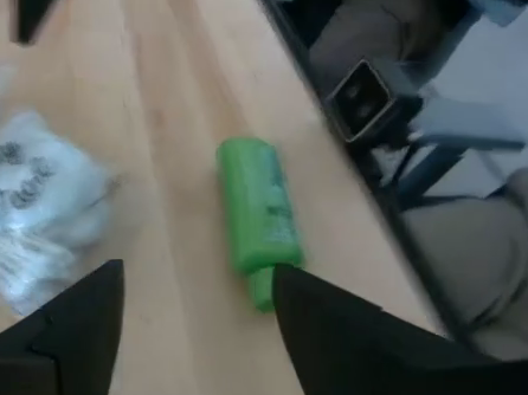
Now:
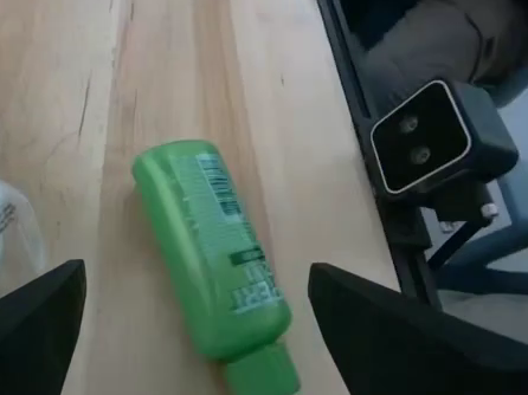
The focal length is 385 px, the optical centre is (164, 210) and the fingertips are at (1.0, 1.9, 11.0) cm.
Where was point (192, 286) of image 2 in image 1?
[241, 228]
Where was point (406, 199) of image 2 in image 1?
[361, 143]
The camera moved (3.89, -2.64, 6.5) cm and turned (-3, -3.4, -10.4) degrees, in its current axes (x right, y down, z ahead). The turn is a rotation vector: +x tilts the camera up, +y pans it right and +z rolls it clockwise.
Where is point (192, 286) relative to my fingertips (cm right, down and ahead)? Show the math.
Same point in image 1: (241, 228)
Lens distortion: small
Corrected for the turn = (241, 228) rotated by (3, 3.4, 10.4) degrees = (262, 224)
Parallax in x = 262 − 192 = 70 px
Pixels from centre = 262 − 164 = 98 px
Depth = (focal length × move right − pixels from centre × move ahead) ÷ parallax = (385 × 3.89 − 98 × 6.5) ÷ 70 = (1497.65 − 637) ÷ 70 = 860.65 ÷ 70 = 12.3 cm
Right of the camera = (x − centre x) × depth ÷ focal length = (192 − 164) × 12.3 ÷ 385 = 0.9 cm
Down from the camera = (y − centre y) × depth ÷ focal length = (286 − 210) × 12.3 ÷ 385 = 2.4 cm
From the fingertips = (right, down, depth) − fingertips = (0.9, 2.4, 12.3) − (1.0, 1.9, 11.0) = (-0.1, 0.5, 1.3) cm
Between the fingers? maybe
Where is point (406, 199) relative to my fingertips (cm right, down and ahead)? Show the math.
Same point in image 1: (361, 143)
Lens distortion: small
Corrected for the turn = (361, 143) rotated by (3, 3.4, 10.4) degrees = (404, 160)
Parallax in y = 160 − 199 = -39 px
Pixels from centre = 160 − 210 = -50 px
Depth = (focal length × move down − pixels from centre × move ahead) ÷ parallax = (385 × (-2.64) − (-50) × 6.5) ÷ (-39) = (-1016.4 − (-325)) ÷ (-39) = -691.4 ÷ (-39) = 17.7 cm
Right of the camera = (x − centre x) × depth ÷ focal length = (406 − 164) × 17.7 ÷ 385 = 11.1 cm
Down from the camera = (y − centre y) × depth ÷ focal length = (199 − 210) × 17.7 ÷ 385 = -0.5 cm
From the fingertips = (right, down, depth) − fingertips = (11.1, -0.5, 17.7) − (1.0, 1.9, 11.0) = (10.1, -2.4, 6.7) cm
Between the fingers? no
